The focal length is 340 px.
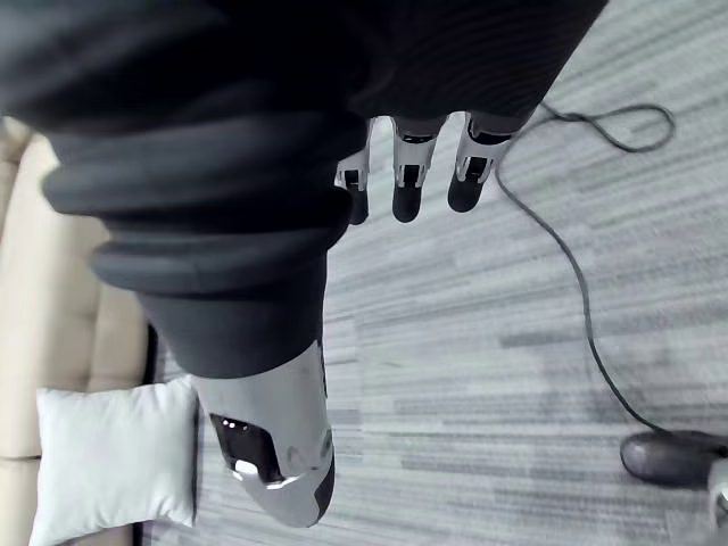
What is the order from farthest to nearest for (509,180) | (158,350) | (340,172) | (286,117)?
1. (158,350)
2. (509,180)
3. (340,172)
4. (286,117)

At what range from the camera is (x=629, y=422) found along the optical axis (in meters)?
0.50

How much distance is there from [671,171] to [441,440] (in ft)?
1.93

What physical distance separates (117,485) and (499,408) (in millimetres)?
979

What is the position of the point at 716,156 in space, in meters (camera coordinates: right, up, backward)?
(0.554, 0.199, -0.514)

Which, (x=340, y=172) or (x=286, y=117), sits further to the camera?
(x=340, y=172)

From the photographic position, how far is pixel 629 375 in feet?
1.70

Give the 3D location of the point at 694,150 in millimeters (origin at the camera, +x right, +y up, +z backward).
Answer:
(534, 213, -531)

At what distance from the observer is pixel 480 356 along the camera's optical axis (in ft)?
2.06

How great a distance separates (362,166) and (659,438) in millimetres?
607

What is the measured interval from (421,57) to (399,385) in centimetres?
68.1

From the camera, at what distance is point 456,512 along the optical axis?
59.0cm

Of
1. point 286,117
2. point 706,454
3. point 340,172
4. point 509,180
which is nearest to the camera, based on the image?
point 286,117

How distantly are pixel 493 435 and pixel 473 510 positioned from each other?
0.13 m

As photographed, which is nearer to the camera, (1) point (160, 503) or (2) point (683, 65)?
(2) point (683, 65)

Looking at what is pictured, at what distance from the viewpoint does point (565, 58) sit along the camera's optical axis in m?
0.07

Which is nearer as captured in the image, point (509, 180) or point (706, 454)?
point (706, 454)

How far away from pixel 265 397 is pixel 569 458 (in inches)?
24.90

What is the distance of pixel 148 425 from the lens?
98.0cm

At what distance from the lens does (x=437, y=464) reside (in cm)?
62.2

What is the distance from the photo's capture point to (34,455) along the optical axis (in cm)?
84.7

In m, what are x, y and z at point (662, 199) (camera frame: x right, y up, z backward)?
(0.487, 0.137, -0.540)

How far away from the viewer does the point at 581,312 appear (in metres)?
0.57
